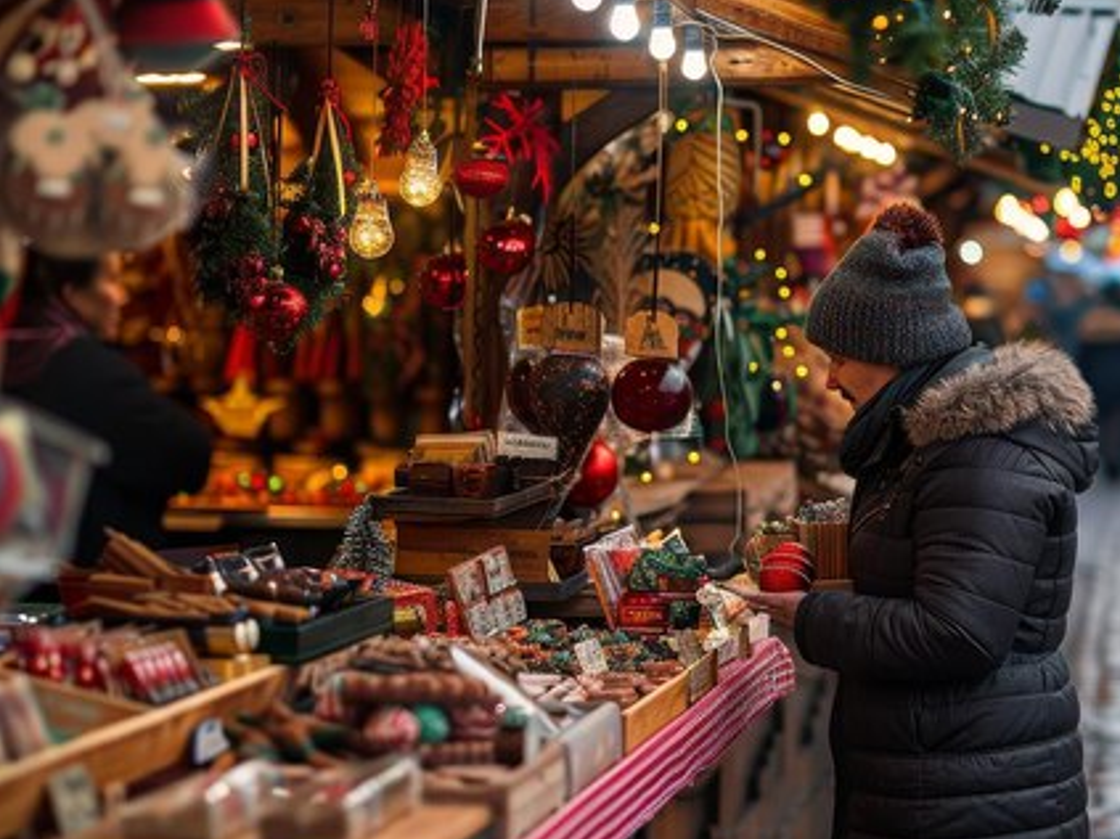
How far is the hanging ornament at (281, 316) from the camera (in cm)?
704.3
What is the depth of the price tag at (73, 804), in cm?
409.8
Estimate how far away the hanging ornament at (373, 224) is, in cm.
743.4
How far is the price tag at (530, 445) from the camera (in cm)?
743.4
